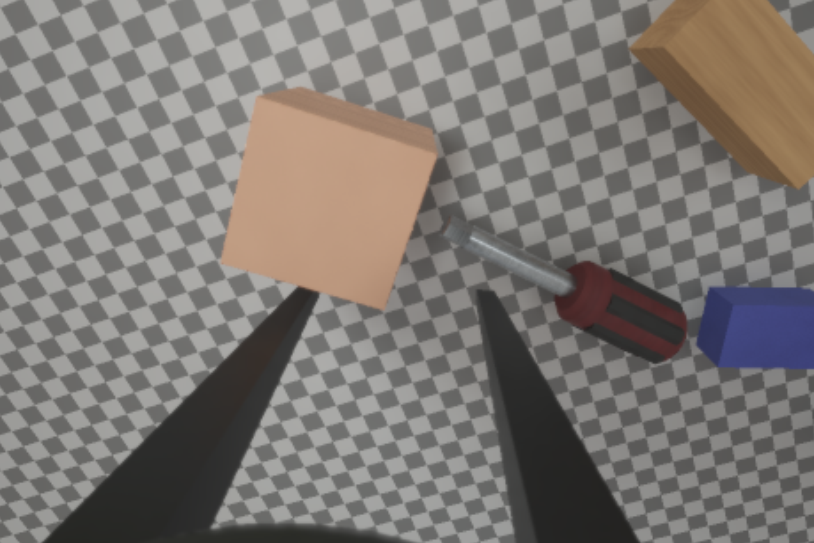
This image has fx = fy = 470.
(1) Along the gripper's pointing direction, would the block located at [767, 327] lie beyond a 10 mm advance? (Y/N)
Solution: Y
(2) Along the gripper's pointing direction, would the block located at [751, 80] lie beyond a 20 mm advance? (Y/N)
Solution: N
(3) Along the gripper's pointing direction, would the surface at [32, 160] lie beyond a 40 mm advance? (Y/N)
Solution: N
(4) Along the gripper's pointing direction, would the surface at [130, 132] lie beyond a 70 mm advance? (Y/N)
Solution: N
